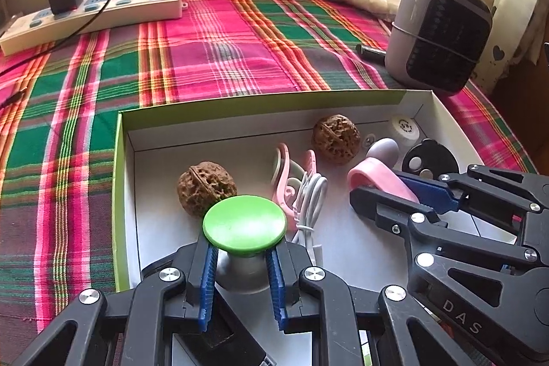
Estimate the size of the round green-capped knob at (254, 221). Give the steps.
Real span ≈ 3.2 cm
Opposite edges: (205, 236), (283, 213)
Span in pixels = √((283 − 205)² + (236 − 213)²) = 81 px
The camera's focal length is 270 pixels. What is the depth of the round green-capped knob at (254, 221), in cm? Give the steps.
Depth = focal length × real span ÷ span in pixels = 270 × 3.2 ÷ 81 = 10.7 cm
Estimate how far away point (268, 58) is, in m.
0.240
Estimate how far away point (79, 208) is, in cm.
13.4
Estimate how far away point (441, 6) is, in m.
0.165
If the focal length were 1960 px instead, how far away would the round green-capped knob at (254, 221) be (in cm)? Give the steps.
Depth = focal length × real span ÷ span in pixels = 1960 × 3.2 ÷ 81 = 77.4 cm
